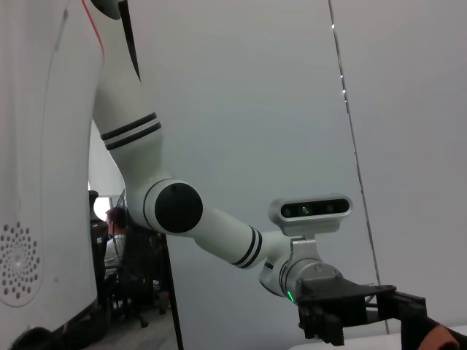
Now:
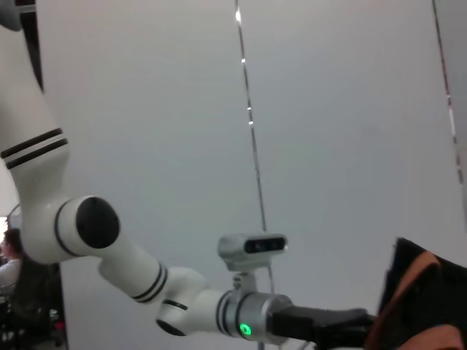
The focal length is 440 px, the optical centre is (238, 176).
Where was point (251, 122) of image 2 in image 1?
[344, 90]
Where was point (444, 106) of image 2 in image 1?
out of view
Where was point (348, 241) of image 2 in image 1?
[456, 212]
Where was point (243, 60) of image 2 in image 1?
[333, 26]
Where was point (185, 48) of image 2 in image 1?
[273, 19]
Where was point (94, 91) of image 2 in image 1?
[187, 71]
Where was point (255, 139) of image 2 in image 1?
[348, 108]
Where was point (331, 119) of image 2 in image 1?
[434, 81]
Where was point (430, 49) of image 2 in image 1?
out of view
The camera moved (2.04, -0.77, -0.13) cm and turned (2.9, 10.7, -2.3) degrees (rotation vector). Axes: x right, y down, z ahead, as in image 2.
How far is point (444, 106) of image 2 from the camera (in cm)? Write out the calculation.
Same point in image 1: out of view, so can't triangulate
Estimated depth ≈ 93.1 cm
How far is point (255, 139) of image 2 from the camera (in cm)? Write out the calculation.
Same point in image 1: (348, 108)
Lens distortion: small
Corrected for the turn = (348, 108) rotated by (-2.9, -10.7, 2.3) degrees = (265, 135)
Shift in x = 265 − 255 = 10 px
Pixels from centre = 265 − 238 = 27 px
Depth = (focal length × move right − pixels from centre × move ahead) / shift = (440 × 2.04 − 27 × (-0.13)) / 10 = (897.6 − (-3.51)) / 10 = 901.11 / 10 = 90.1 cm
